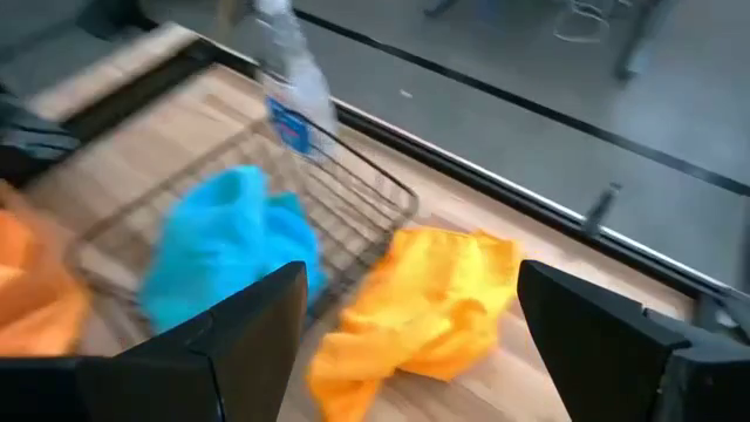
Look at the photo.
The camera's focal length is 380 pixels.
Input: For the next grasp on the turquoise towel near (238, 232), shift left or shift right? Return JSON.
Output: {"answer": "left"}
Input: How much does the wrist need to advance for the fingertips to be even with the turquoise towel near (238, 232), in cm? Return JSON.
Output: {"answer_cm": 25}
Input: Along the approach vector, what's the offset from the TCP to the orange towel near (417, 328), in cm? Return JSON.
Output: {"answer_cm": 23}
